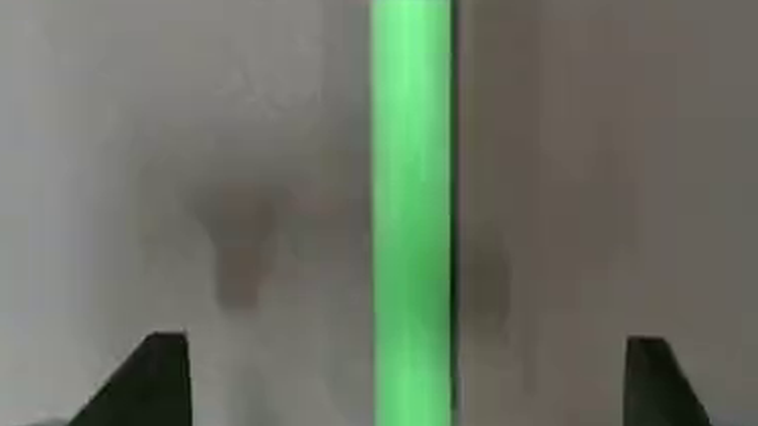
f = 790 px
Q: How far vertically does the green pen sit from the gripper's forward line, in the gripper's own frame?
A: 1.6 in up
